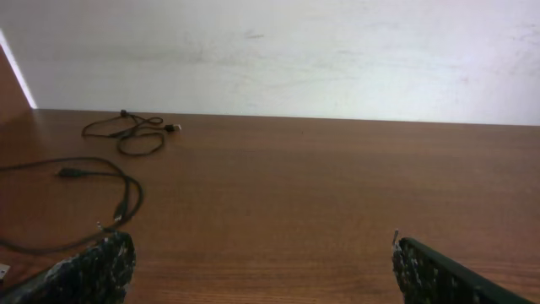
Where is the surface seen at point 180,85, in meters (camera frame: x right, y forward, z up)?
(-0.197, 0.599, 0.147)

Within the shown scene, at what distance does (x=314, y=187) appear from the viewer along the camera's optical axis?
1.321ft

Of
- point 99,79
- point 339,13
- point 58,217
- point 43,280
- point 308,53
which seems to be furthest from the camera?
point 99,79

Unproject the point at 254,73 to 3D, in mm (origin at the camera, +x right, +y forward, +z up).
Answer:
(-35, 581, 169)

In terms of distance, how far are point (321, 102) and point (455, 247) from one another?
383 mm

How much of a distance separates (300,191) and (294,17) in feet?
1.122

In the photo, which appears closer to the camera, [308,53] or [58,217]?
[58,217]

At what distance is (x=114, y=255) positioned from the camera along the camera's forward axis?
0.081 meters

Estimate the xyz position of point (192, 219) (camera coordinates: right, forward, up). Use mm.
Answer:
(-96, 338, -83)

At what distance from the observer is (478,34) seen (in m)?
0.530

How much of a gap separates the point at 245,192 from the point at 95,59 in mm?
461

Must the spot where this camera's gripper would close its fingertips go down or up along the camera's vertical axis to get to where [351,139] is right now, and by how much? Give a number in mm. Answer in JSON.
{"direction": "up", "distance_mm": 59}

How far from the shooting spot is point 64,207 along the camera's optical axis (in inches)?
13.73

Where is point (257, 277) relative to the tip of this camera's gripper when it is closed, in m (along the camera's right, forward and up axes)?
(-0.012, 0.178, -0.091)

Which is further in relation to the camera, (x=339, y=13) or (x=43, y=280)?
(x=339, y=13)

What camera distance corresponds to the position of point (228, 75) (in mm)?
586

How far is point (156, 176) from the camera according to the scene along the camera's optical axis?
0.412 metres

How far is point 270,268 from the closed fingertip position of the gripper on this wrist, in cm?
20.6

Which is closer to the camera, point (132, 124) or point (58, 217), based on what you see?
point (58, 217)

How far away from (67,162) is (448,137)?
70.6 cm

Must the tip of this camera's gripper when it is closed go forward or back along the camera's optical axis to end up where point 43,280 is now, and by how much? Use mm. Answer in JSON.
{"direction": "back", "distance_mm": 34}

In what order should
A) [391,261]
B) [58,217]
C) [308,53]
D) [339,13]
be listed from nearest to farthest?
[391,261], [58,217], [339,13], [308,53]

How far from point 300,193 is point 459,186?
0.248 metres

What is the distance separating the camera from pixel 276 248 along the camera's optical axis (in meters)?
0.304

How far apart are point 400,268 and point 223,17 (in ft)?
1.792

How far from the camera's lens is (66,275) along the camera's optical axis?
0.209 feet

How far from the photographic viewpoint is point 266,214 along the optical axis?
0.351 metres
